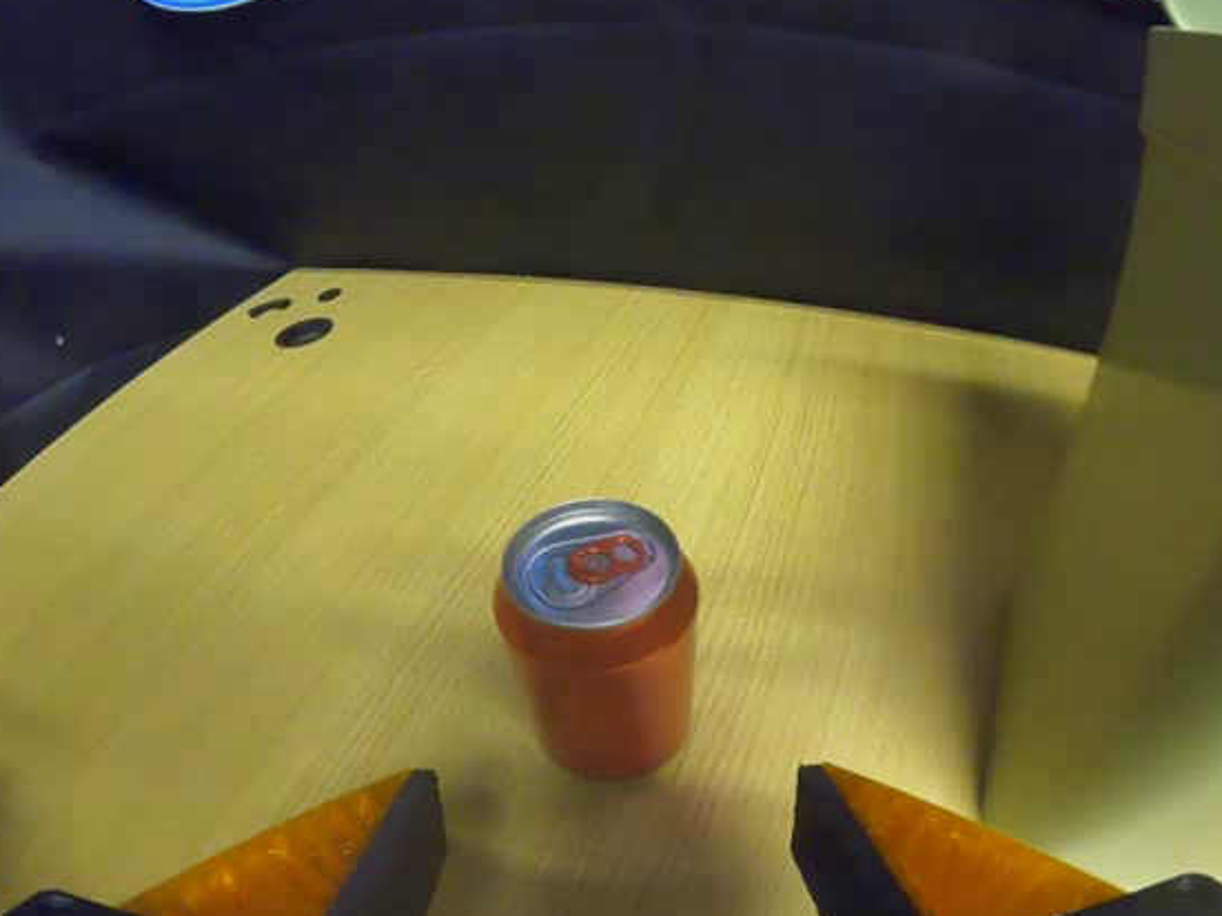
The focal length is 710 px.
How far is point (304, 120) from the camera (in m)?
0.484
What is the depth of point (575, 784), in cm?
25.3
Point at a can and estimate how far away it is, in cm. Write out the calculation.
Location: (599, 591)
Opposite edges: (506, 638), (690, 638)
Size in pixels = 690 − 506 = 184 px
Real size ≈ 5.2 cm
Distance = focal length × real size ÷ size in pixels = 710 × 5.2 ÷ 184 = 20.1 cm
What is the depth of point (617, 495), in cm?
39.1
